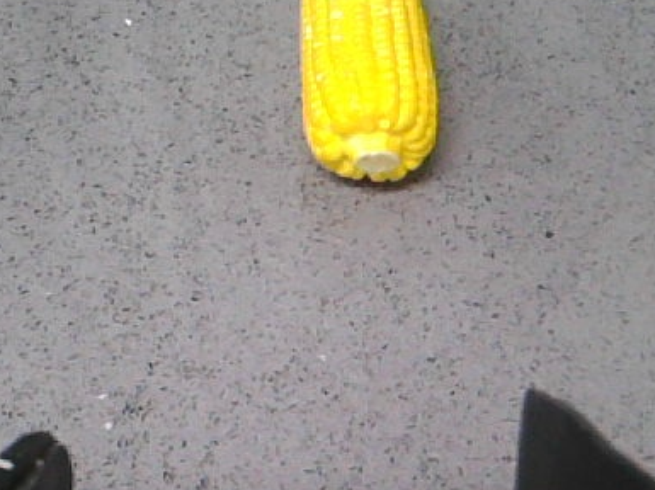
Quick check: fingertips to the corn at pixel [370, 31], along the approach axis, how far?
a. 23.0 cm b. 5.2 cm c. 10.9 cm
a. 23.0 cm
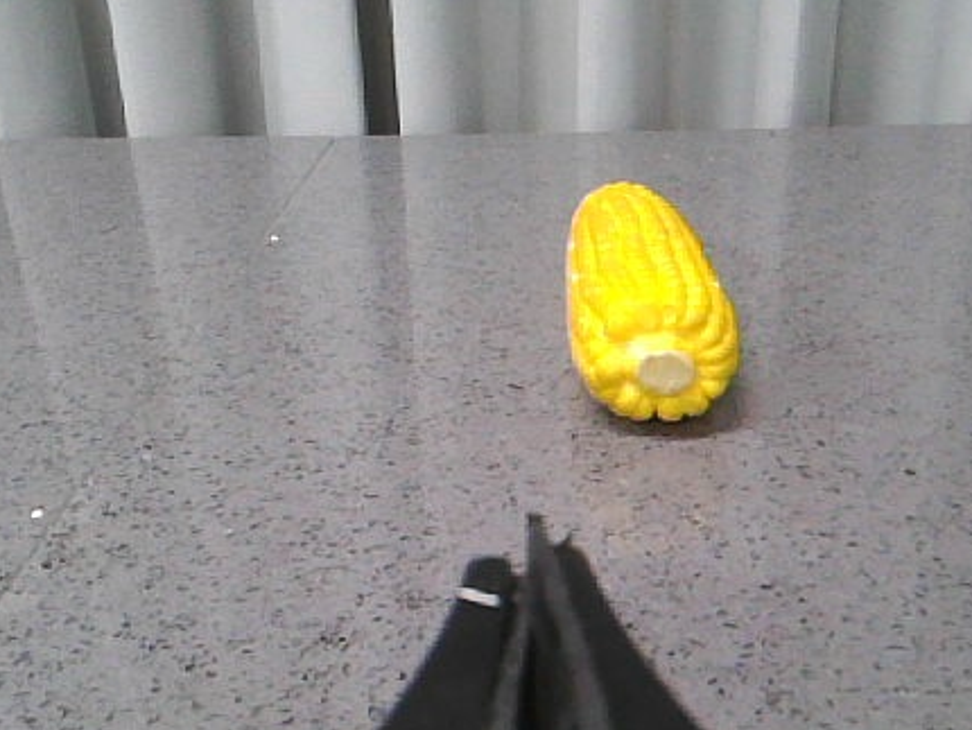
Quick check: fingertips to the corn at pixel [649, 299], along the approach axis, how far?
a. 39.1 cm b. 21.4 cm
b. 21.4 cm
